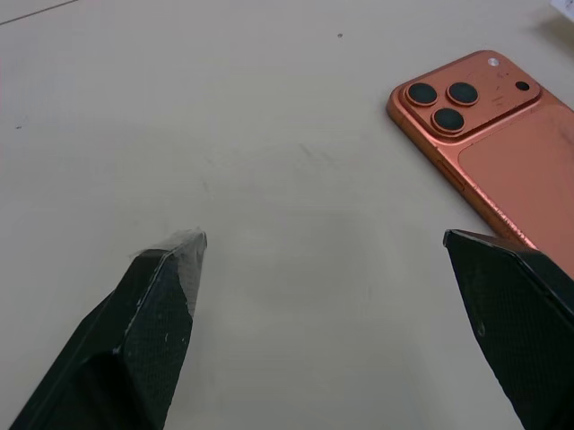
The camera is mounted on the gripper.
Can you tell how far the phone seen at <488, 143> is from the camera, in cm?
15.1 centimeters
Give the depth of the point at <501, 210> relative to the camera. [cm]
13.6 centimeters
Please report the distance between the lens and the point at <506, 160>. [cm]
14.8 centimeters
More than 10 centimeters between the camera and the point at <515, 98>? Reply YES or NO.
YES
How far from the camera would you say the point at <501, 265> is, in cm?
7.3 centimeters
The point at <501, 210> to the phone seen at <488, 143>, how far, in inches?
1.3 inches
